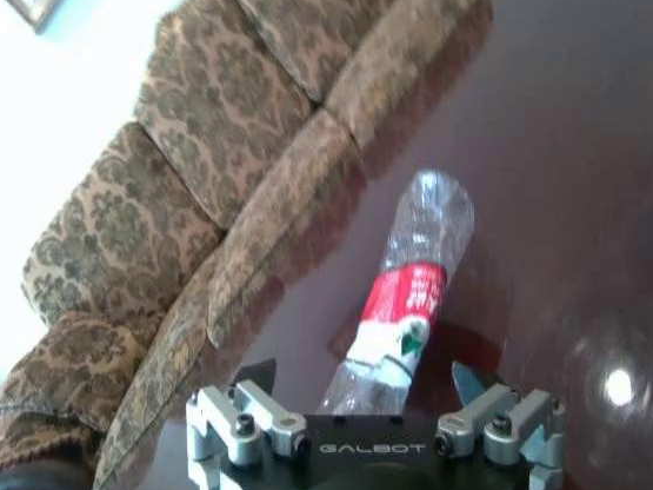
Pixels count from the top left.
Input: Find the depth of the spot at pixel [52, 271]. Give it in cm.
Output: 154.3 cm
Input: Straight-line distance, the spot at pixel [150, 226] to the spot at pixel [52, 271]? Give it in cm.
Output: 41.9 cm
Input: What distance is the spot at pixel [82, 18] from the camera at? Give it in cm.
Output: 160.9 cm
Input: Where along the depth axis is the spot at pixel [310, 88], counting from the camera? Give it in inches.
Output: 56.1 in
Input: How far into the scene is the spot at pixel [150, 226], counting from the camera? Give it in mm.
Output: 1515 mm
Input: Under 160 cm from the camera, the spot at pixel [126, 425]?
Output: yep
